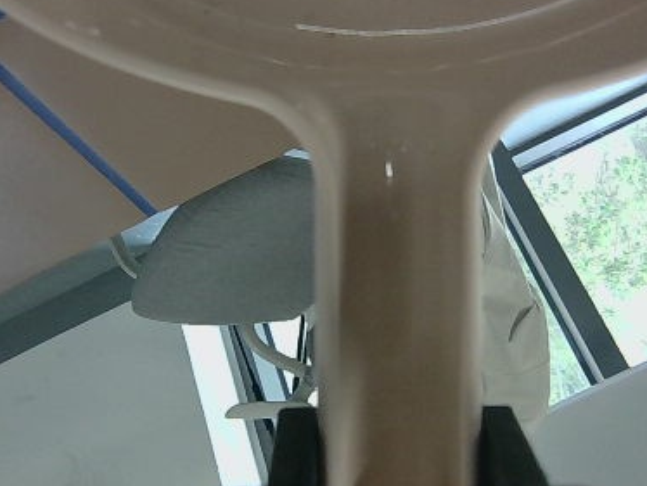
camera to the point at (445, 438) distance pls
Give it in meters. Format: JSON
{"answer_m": 0.148}
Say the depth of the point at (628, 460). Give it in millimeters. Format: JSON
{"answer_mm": 1608}
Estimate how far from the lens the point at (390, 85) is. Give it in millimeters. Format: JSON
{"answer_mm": 163}
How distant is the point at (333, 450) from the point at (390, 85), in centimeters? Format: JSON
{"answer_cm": 7.2}
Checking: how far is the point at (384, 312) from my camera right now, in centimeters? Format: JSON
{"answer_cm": 15.2}
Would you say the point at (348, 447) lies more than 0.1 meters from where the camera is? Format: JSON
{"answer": true}
